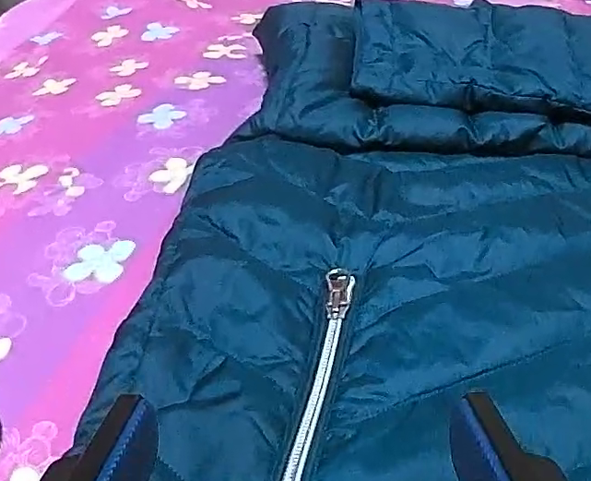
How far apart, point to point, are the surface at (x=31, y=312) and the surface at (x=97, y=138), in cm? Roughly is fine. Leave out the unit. 18
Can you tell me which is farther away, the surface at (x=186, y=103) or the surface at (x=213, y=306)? surface at (x=186, y=103)
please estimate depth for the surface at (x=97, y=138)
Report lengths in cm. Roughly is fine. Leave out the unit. 41
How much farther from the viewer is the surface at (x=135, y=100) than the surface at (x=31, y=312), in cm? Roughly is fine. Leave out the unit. 19
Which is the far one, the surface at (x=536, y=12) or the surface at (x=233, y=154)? surface at (x=536, y=12)
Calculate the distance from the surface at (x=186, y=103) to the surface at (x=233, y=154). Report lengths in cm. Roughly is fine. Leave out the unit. 15
